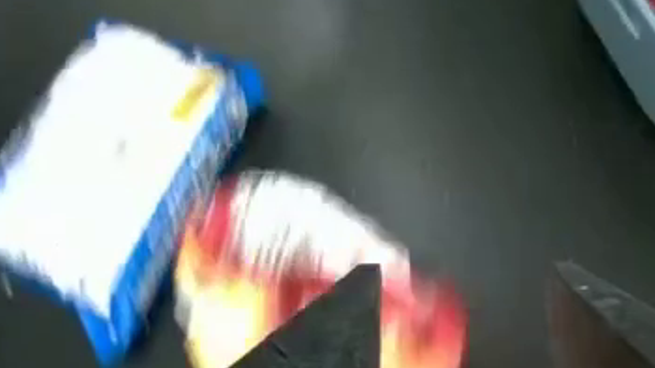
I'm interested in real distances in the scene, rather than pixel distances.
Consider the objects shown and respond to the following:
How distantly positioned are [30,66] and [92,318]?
17.5 centimetres

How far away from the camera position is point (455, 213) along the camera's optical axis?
0.265 meters

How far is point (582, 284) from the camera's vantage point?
8.9cm

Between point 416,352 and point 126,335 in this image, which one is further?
point 126,335

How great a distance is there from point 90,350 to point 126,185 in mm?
78

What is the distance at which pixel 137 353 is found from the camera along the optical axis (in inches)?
11.43

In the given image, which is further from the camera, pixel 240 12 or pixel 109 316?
pixel 240 12

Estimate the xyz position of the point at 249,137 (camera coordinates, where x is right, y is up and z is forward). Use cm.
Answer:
(-3.7, 2.3, 31.4)

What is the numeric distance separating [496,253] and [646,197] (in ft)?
0.222

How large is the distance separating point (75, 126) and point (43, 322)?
95 mm

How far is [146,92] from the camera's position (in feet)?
1.012

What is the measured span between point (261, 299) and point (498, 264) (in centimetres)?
12.4

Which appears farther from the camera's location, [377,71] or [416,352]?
[377,71]

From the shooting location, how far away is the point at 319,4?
332mm

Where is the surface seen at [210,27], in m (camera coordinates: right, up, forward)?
(-0.062, 0.087, 0.350)

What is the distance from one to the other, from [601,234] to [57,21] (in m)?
0.332

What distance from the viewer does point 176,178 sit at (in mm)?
289

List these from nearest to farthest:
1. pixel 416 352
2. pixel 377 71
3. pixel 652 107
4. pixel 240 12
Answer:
pixel 416 352 → pixel 652 107 → pixel 377 71 → pixel 240 12

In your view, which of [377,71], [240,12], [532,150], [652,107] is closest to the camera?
[652,107]

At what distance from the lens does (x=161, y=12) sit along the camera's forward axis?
1.200 ft

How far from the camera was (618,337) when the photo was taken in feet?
0.236

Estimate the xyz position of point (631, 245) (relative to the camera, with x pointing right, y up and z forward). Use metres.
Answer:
(0.125, -0.025, 0.235)

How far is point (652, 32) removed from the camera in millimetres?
186
